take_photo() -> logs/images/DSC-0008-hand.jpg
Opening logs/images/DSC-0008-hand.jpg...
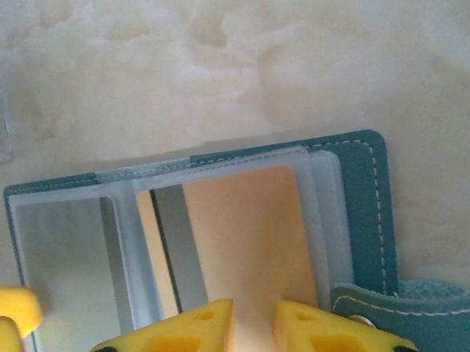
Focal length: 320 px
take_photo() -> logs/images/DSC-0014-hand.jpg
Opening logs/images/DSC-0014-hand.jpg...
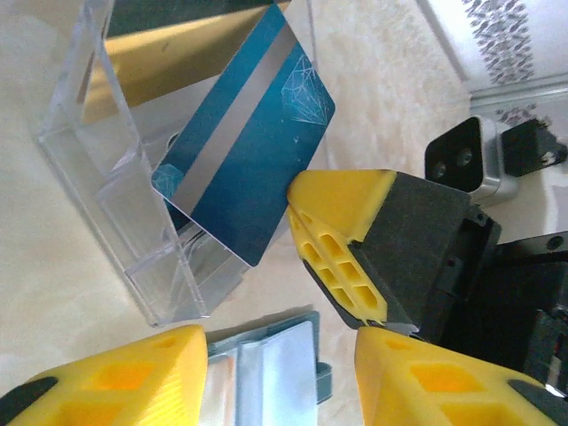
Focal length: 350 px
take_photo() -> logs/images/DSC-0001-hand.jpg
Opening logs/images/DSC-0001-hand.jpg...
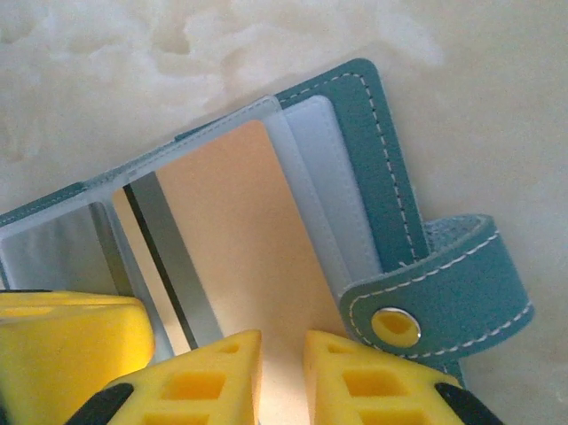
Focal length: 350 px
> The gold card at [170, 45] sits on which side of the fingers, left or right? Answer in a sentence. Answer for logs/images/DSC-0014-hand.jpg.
The lateral correction needed for the gold card at [170, 45] is to the left.
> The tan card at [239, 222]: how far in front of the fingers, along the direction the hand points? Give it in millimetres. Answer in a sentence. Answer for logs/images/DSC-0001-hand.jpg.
Depth-wise, along the approach, the tan card at [239, 222] lies in front of the fingers by 13 millimeters.
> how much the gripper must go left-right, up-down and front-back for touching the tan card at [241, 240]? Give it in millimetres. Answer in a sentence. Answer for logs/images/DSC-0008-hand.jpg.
Your fingertips get to the tan card at [241, 240] if you move the hand 5 millimeters to the left, 20 millimeters up and 9 millimeters forward.
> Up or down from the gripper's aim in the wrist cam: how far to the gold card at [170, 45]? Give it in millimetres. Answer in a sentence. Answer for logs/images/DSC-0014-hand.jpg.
The vertical component of the gold card at [170, 45]'s offset from the gripper axis, in the wrist image, is 72 millimeters up.
